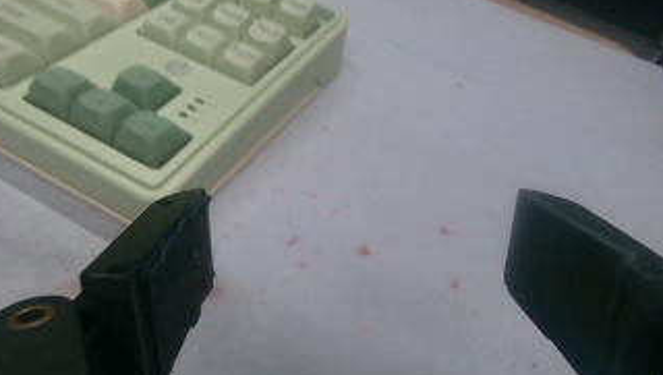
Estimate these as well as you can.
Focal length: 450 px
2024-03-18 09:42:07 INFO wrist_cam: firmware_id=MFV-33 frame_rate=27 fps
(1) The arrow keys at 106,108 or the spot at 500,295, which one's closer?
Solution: arrow keys at 106,108
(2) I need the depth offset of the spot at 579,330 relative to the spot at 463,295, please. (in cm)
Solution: -8.9
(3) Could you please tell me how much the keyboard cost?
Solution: The photo can't show that.
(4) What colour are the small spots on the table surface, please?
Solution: The small spots are red or pinkish.
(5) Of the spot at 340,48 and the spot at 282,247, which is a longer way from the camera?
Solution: spot at 340,48
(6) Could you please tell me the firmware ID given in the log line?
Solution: MFV-33
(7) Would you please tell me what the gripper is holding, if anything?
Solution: The gripper isn't holding anything; its jaws are open and empty.
